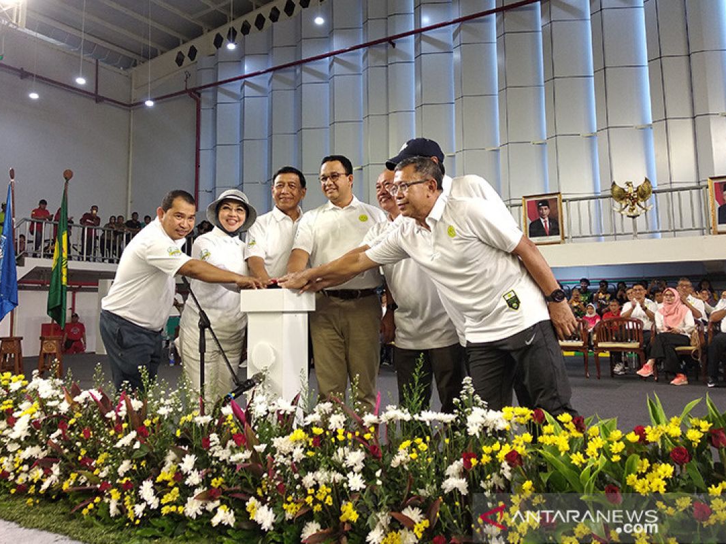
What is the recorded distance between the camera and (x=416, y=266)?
94.4 inches

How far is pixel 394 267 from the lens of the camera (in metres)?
2.46

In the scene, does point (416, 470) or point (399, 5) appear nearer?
point (416, 470)

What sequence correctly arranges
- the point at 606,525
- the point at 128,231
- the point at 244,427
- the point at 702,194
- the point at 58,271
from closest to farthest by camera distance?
the point at 606,525, the point at 244,427, the point at 58,271, the point at 702,194, the point at 128,231

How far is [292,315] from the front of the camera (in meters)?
2.02

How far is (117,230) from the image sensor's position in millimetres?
11443

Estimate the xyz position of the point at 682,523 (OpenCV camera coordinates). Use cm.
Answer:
(57, 45, 98)

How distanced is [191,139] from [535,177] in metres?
9.32

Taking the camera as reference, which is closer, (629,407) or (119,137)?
(629,407)

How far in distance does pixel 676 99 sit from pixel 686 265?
3059 mm

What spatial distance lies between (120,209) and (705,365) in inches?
555

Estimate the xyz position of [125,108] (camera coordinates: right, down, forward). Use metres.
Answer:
(-6.88, -4.74, 15.41)

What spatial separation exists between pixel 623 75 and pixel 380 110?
4968mm

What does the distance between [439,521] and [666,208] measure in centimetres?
1009

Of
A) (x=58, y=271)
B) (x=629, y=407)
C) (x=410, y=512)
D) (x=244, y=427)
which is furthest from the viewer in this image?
(x=58, y=271)

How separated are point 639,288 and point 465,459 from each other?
676 cm

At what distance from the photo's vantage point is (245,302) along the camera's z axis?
2.01 metres

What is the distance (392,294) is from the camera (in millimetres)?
2499

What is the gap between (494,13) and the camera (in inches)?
449

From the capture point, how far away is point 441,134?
1179 centimetres

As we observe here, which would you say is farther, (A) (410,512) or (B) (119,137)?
(B) (119,137)

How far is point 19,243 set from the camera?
1008cm

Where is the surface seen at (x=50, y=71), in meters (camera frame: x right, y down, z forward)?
(-8.09, -5.19, 13.73)
